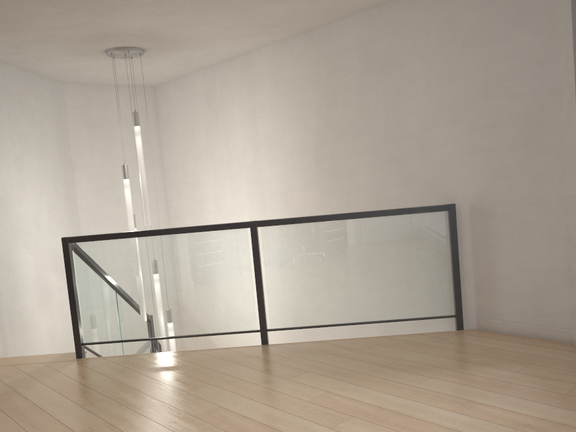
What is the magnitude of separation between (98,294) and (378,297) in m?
2.27

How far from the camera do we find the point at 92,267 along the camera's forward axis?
15.6 ft

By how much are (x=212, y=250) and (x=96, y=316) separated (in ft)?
3.64

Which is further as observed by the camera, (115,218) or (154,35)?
(115,218)

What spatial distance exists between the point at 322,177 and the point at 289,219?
1.21 meters

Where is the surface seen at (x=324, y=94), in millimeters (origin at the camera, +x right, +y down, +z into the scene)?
(343, -1150, 5535)

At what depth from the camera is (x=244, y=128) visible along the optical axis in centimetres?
652

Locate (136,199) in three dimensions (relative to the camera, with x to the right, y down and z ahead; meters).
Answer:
(-2.00, -0.21, 7.73)

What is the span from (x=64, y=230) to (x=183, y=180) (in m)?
1.60

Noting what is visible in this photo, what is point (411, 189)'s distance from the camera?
4.88m

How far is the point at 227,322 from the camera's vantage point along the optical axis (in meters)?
4.70

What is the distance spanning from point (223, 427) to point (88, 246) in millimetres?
2214

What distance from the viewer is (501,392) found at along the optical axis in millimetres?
3253

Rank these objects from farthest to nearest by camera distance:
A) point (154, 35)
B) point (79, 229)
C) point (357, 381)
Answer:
point (79, 229) > point (154, 35) > point (357, 381)

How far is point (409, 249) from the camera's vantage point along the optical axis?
14.9 feet

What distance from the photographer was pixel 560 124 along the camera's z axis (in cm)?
390

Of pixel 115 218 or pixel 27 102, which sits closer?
pixel 27 102

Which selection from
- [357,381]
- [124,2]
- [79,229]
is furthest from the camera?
[79,229]

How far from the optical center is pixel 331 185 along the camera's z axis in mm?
5589

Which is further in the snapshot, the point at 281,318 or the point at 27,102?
the point at 27,102

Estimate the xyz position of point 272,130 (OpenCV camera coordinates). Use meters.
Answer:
(-0.17, -0.91, 6.17)

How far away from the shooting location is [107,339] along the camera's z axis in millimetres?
4778

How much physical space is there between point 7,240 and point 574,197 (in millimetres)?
4932
